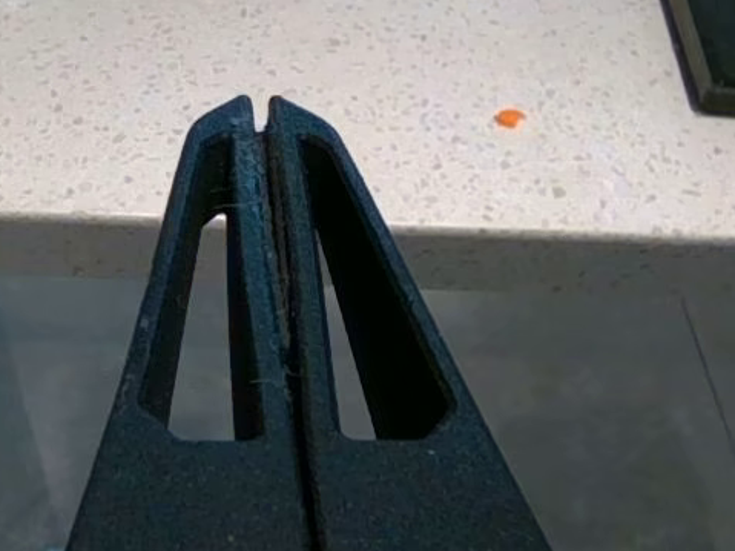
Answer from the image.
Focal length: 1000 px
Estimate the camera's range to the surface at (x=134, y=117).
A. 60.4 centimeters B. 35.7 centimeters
B
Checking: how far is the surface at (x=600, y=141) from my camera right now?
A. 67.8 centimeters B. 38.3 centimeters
B
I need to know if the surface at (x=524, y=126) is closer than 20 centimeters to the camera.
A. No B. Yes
A
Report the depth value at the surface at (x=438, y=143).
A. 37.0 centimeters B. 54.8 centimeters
A
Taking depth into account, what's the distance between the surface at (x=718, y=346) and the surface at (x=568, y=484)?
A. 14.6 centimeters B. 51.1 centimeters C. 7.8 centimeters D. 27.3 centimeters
D
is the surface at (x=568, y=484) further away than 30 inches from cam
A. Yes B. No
A
